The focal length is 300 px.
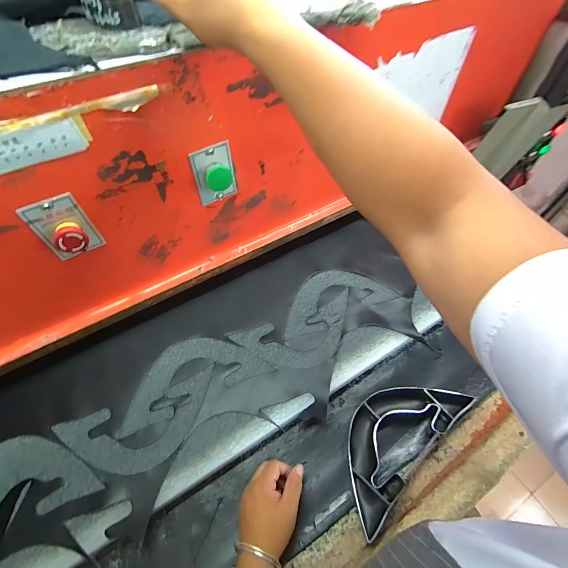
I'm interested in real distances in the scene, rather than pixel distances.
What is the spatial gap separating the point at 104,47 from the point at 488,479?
0.71 meters

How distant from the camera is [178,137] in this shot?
394mm

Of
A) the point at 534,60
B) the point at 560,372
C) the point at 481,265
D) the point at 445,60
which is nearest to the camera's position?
the point at 560,372

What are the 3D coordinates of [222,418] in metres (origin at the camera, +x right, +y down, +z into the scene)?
(-0.098, 0.215, 0.487)

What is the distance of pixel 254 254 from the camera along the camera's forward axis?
612 mm

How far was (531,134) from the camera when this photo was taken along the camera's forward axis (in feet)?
2.34

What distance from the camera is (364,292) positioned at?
0.62 m

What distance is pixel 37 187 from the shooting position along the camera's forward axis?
35.4cm

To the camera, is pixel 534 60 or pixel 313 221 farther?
pixel 534 60

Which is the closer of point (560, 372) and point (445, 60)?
point (560, 372)

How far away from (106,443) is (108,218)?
1.118 ft

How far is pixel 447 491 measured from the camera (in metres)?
0.42

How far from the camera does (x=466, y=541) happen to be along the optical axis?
0.719 ft

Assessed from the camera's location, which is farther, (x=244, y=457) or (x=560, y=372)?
(x=244, y=457)

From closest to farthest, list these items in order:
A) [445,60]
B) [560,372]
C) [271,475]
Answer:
1. [560,372]
2. [271,475]
3. [445,60]

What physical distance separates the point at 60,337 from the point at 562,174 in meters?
2.05

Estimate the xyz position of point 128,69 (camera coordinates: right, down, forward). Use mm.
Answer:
(-162, -224, 318)

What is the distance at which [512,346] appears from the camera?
17.5cm

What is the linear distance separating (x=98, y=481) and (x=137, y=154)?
458 millimetres

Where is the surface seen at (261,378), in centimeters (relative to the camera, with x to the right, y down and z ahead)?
(-3.9, 16.2, 52.6)

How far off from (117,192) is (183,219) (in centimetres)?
10.5

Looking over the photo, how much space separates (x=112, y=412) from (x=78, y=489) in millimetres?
105

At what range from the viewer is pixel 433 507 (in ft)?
1.34
